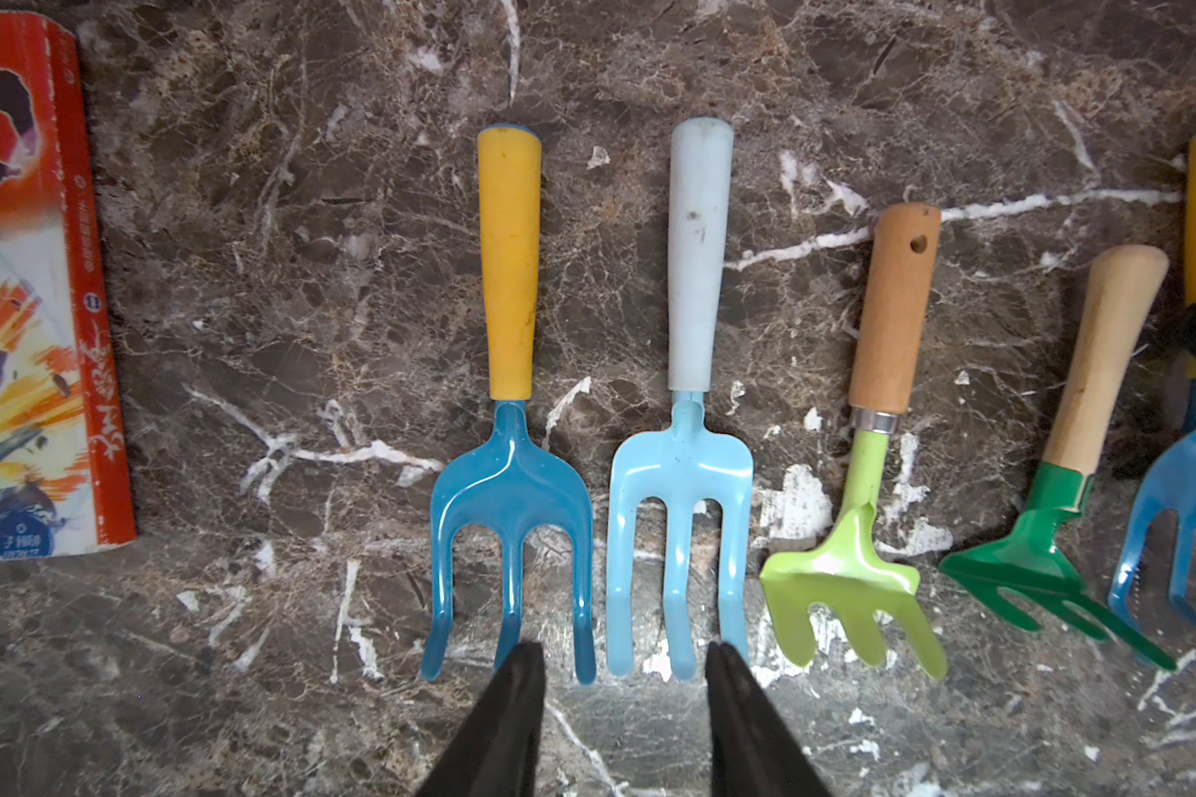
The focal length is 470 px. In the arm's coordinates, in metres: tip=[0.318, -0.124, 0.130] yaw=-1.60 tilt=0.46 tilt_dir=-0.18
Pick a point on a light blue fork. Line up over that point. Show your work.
Light blue fork: pixel (682, 479)
Where the gripper would land: (605, 521)
Offset right in the image ≈ 0.034 m
Offset up in the image ≈ 0.017 m
Image right, in the arm's axes = (cos(yaw), sin(yaw)) = (cos(-1.60), sin(-1.60)) = (-0.029, -1.000)
Image up, in the arm's axes = (-sin(yaw), cos(yaw)) = (1.000, -0.029)
Move = offset right × image right + offset up × image up = 0.034 × (-0.029, -1.000) + 0.017 × (1.000, -0.029) = (0.016, -0.034) m
Goal = tip + move = (0.318, -0.124) + (0.016, -0.034) = (0.334, -0.158) m
Length of the move = √(0.016² + (-0.034)²) = 0.038 m
Lined up to begin with (within 0.02 m)? 0.038 ≥ 0.02, so no
